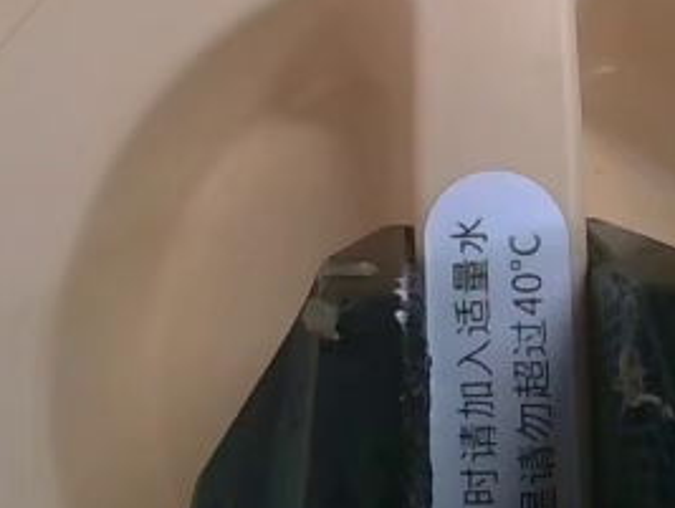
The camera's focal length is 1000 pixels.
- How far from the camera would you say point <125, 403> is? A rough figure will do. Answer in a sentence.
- That's 11 centimeters.
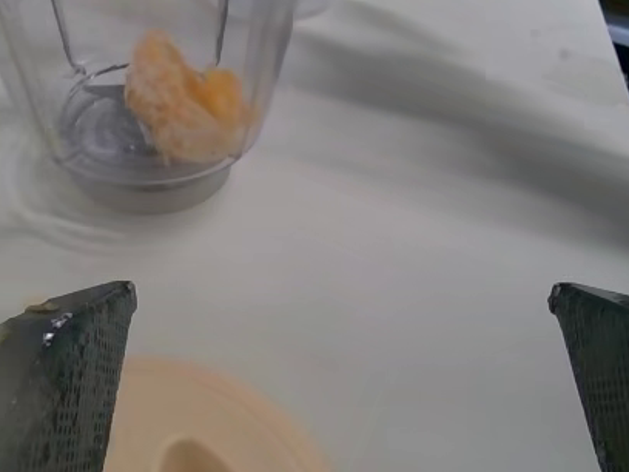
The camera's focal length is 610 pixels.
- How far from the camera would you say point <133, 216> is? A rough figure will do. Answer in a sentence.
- That's 25 centimeters.
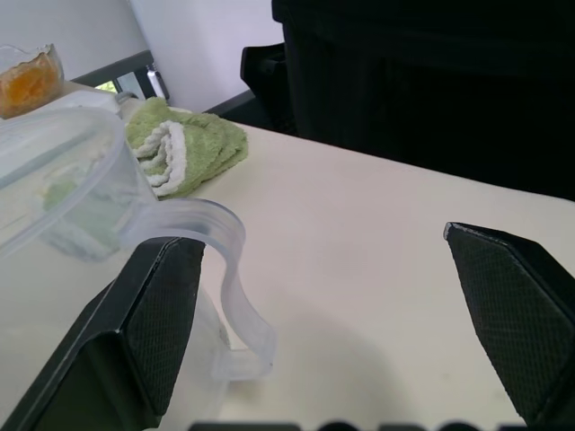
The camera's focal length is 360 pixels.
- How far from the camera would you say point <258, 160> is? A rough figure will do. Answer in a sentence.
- That's 29 centimeters.
